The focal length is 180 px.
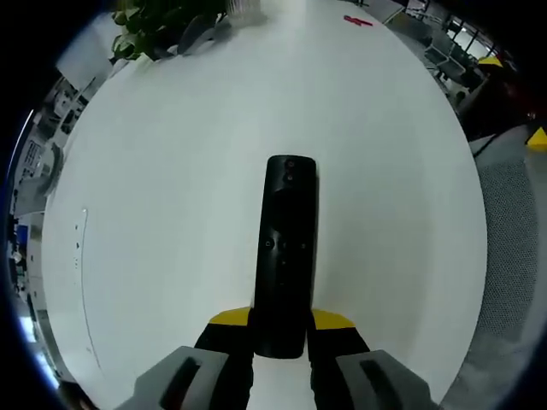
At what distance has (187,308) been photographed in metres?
0.129

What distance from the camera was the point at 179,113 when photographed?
17.1 cm

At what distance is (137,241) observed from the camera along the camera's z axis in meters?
0.142

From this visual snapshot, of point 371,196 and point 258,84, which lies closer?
point 371,196

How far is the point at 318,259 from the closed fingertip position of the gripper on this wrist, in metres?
0.037

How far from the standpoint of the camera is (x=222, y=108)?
0.167 m

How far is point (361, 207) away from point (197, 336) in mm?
184

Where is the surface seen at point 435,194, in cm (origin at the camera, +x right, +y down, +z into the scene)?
(16.0, -2.7, 13.9)

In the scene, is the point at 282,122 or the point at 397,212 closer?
the point at 397,212

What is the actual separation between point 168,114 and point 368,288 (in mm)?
298

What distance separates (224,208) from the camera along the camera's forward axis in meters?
0.144

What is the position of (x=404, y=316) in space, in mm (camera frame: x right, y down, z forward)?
(110, 88, 119)

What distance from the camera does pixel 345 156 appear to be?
5.86 inches

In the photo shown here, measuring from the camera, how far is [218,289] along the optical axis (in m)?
0.131

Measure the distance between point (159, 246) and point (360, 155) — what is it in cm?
20.6

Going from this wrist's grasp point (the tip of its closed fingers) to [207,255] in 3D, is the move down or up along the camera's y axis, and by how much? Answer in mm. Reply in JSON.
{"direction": "up", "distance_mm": 21}

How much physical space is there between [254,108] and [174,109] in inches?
4.55

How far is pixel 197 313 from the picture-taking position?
0.419 feet

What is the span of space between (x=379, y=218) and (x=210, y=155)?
0.162 meters

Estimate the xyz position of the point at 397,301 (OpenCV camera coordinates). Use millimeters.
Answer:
(100, 71, 123)

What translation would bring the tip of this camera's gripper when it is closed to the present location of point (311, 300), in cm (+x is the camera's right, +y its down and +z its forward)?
(2.4, 1.0, 0.1)

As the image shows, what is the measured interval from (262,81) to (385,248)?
0.745 feet

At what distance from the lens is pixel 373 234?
0.443 feet

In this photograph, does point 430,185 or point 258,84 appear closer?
point 430,185

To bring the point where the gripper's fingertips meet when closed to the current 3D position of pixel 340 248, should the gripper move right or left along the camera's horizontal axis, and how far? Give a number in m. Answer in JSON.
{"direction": "right", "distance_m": 0.047}
